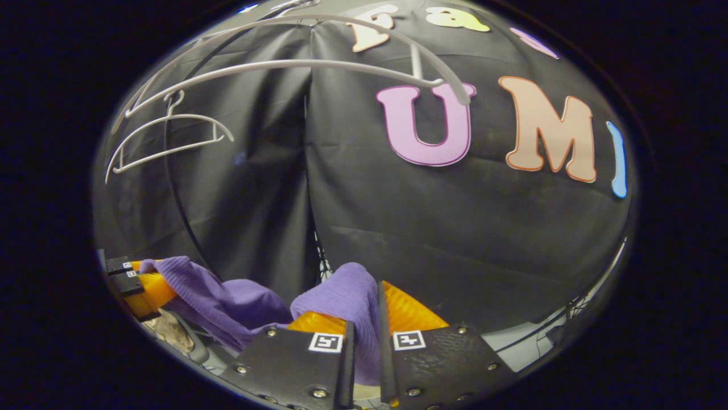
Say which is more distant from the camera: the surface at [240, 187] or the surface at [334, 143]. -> surface at [334, 143]
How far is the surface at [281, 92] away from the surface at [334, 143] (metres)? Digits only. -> 0.329
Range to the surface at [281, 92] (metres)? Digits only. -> 0.503
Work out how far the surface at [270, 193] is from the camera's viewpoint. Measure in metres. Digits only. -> 0.612
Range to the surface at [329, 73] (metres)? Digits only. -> 0.541
